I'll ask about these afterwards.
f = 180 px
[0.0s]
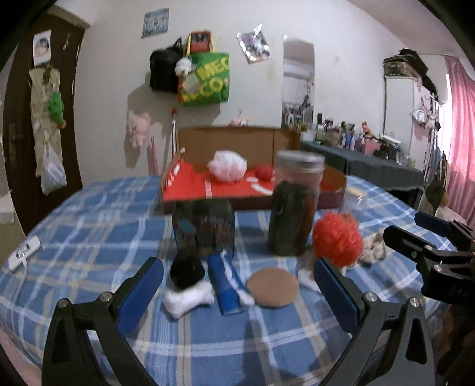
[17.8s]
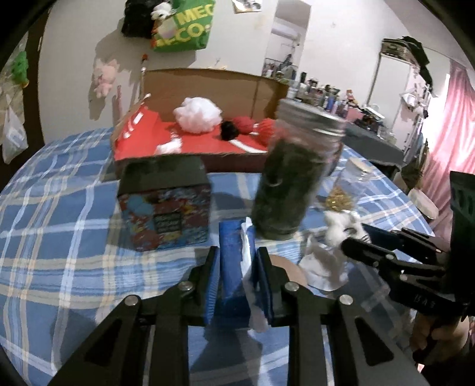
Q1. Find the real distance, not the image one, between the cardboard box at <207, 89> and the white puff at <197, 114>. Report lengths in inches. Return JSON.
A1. {"answer_in": 4.8}

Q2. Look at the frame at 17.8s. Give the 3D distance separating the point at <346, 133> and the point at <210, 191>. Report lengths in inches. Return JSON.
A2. {"answer_in": 38.1}

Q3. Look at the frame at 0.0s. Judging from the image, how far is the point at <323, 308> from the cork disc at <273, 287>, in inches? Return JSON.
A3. {"answer_in": 2.3}

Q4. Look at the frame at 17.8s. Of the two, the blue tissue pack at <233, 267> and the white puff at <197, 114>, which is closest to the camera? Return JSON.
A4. {"answer": "blue tissue pack"}

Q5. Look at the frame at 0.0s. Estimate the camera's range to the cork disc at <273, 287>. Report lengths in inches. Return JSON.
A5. {"answer_in": 6.9}

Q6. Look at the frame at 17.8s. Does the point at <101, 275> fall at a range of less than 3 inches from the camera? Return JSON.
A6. {"answer": false}

